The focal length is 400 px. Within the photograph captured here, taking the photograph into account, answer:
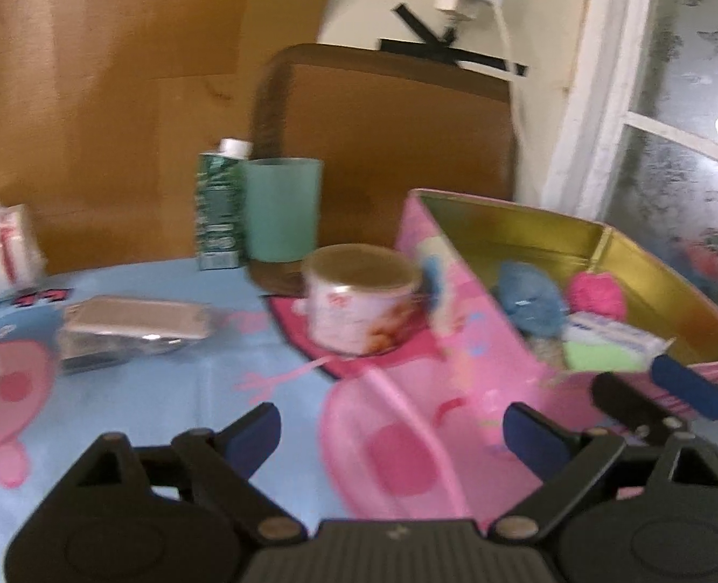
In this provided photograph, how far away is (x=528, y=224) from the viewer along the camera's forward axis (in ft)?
1.568

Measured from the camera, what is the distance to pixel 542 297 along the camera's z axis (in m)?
0.299

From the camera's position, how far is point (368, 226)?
0.503 metres

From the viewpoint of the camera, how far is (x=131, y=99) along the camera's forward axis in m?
0.349

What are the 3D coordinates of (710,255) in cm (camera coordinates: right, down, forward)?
(47.6, -5.8, 39.1)

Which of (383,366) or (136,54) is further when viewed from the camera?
(136,54)

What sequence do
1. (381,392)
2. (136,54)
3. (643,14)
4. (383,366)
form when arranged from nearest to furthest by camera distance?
(381,392) < (383,366) < (136,54) < (643,14)

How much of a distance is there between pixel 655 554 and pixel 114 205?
0.509m

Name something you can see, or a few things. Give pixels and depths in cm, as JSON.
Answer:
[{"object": "green cup", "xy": [283, 209], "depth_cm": 38.5}, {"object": "flat wrapped pack", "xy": [134, 322], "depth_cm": 25.6}, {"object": "green carton", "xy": [221, 209], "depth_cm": 38.2}, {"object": "soft blue pouch", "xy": [529, 295], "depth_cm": 30.0}, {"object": "pink tin box", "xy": [473, 354], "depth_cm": 24.9}, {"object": "white packet", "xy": [613, 335], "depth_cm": 28.4}]

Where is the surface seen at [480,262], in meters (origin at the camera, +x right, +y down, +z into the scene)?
(0.143, -0.035, 0.460)

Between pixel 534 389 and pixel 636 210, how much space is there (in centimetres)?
49.7

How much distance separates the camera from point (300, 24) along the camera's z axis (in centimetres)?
37.1

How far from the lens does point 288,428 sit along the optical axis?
22.1cm

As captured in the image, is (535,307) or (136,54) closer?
(535,307)

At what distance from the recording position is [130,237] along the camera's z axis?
0.420m

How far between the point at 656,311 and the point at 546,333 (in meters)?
0.252

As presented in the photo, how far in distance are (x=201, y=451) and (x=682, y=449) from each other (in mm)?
114

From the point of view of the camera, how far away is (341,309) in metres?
0.276
